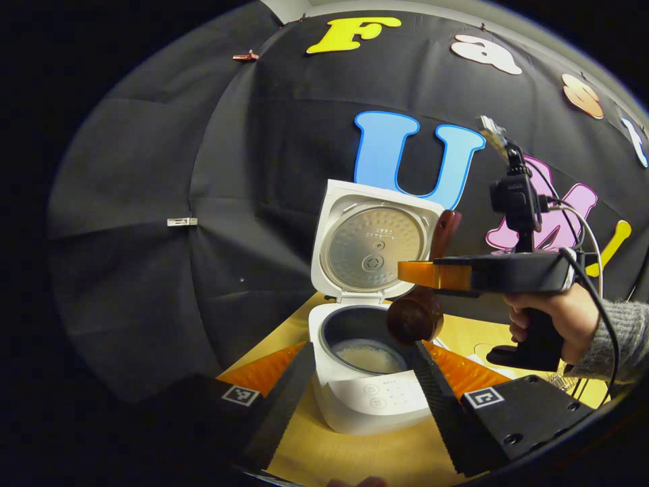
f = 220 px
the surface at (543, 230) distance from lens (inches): 14.3
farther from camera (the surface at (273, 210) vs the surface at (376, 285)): surface at (273, 210)
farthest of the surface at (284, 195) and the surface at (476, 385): surface at (284, 195)
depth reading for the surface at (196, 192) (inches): 23.3
